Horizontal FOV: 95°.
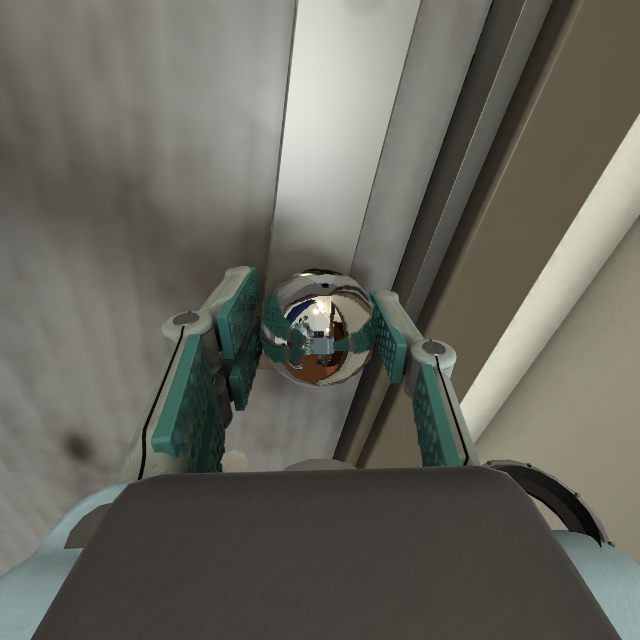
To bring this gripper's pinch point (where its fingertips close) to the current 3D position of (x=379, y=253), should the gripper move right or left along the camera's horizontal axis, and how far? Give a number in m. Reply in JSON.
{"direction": "right", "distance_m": 0.038}

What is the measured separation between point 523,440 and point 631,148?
0.654ft

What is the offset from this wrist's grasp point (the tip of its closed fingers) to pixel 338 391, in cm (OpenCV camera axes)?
(1.7, 5.5, 9.8)

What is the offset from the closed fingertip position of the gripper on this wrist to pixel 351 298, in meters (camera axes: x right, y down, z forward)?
(0.015, -0.011, -0.019)

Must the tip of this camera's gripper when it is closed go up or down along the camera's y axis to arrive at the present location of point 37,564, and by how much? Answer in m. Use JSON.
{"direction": "down", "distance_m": 0.027}

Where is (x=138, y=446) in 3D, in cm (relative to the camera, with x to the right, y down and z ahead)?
(-3.4, 2.4, 5.5)

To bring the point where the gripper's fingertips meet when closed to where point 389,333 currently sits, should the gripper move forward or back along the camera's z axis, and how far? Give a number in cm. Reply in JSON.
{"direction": "back", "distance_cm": 2.1}

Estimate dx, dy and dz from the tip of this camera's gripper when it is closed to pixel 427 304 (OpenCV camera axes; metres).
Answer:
(0.067, -0.011, 0.042)

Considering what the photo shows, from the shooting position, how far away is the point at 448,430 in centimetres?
7.1

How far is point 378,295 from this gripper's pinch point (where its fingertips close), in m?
0.033

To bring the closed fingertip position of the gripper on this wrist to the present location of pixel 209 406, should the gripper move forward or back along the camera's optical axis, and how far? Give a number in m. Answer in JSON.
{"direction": "back", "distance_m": 0.037}

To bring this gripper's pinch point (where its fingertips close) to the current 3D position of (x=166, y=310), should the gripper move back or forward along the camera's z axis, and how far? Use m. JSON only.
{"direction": "forward", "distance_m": 0.042}

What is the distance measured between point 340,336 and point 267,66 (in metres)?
0.118

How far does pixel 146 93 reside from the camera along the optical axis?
0.399 ft

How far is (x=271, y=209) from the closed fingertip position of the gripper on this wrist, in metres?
0.067

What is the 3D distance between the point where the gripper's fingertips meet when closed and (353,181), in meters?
0.077

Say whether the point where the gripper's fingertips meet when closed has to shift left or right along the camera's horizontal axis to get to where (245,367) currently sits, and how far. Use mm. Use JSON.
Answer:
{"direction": "left", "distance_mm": 28}

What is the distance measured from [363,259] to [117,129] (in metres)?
0.132

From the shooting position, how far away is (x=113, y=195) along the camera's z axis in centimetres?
13.9

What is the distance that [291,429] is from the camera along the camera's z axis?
0.812ft
